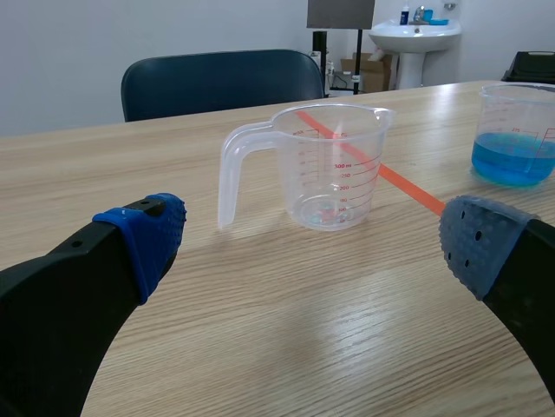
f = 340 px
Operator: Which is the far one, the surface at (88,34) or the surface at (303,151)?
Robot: As for the surface at (88,34) and the surface at (303,151), the farther away is the surface at (88,34).
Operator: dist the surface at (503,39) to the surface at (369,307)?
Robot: The actual distance between the surface at (503,39) and the surface at (369,307) is close to 2493 mm.
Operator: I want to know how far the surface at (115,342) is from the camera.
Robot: The distance from the camera to the surface at (115,342) is 200 mm.
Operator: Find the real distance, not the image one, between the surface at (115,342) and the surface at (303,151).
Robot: As the crow flies, the surface at (115,342) to the surface at (303,151) is 174 mm.
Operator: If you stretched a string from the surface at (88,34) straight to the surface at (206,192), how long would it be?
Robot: Measured point to point, the surface at (88,34) and the surface at (206,192) are 1346 mm apart.
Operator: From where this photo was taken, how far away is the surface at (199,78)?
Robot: By my estimate, the surface at (199,78) is 711 mm from the camera.
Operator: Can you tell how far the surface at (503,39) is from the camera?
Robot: The distance from the camera to the surface at (503,39) is 2038 mm.
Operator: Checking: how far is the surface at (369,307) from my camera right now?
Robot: Along the camera's viewing axis, the surface at (369,307) is 220 mm out.
